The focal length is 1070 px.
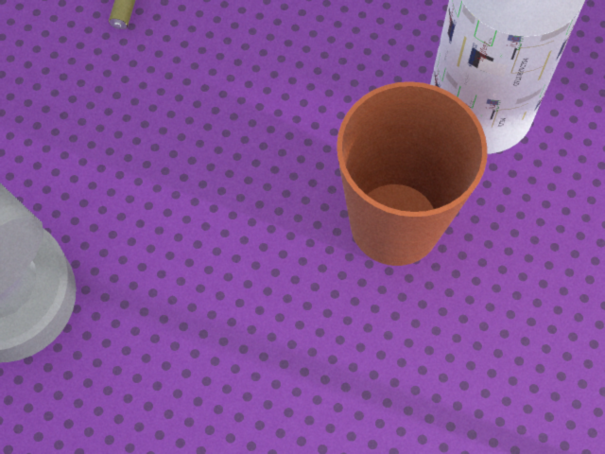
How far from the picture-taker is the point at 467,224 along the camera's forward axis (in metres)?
0.72

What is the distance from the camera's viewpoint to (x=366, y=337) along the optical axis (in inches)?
27.25

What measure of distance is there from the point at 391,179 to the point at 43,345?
254 mm

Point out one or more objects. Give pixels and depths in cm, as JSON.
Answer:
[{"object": "cup", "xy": [407, 167], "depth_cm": 70.9}]

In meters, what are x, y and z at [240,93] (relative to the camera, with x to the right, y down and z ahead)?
(-0.044, -0.095, 0.761)

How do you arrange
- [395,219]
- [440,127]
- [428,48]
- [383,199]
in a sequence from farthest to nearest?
[428,48], [383,199], [440,127], [395,219]

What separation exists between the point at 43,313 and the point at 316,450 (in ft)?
0.62

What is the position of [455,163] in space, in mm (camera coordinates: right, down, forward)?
(95, -40, 666)

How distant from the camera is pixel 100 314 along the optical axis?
0.70 meters

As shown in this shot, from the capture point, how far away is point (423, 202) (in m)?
0.72

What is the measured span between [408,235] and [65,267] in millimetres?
218

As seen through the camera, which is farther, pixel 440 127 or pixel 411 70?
pixel 411 70

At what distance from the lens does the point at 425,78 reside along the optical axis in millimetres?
766

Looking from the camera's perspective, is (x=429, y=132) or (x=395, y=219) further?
(x=429, y=132)

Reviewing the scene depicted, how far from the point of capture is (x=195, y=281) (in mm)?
706

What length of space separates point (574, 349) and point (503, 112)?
6.30 inches

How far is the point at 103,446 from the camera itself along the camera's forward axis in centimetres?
66.4

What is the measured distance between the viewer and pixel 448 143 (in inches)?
26.07
